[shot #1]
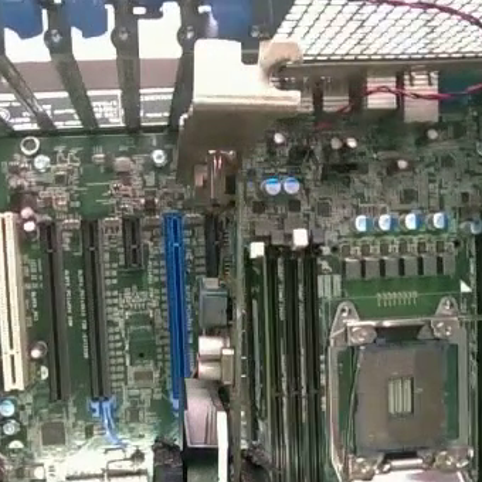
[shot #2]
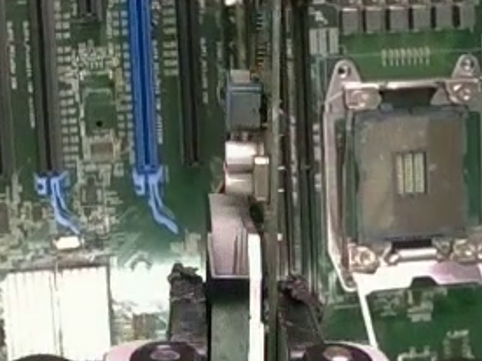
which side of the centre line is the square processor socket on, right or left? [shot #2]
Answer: Right
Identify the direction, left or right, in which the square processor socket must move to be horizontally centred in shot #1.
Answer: Left
